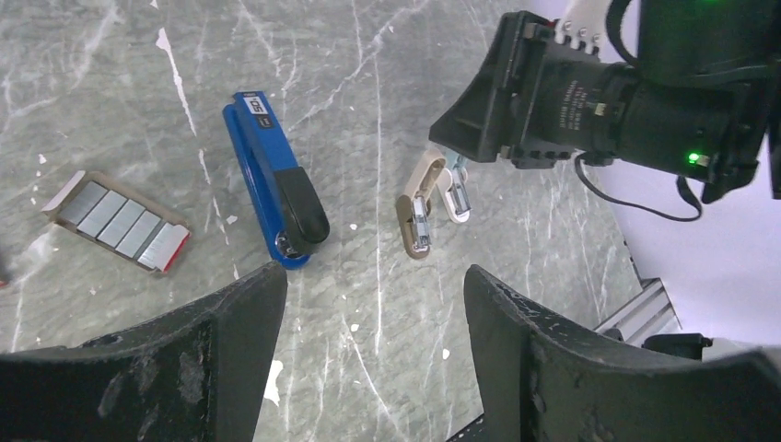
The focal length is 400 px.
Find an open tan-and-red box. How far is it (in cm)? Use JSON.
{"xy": [114, 222], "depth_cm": 27.7}
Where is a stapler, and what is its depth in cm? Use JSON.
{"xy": [275, 193], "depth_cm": 30.3}
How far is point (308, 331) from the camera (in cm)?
33.6
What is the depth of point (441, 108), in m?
0.501
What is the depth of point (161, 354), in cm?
6.9
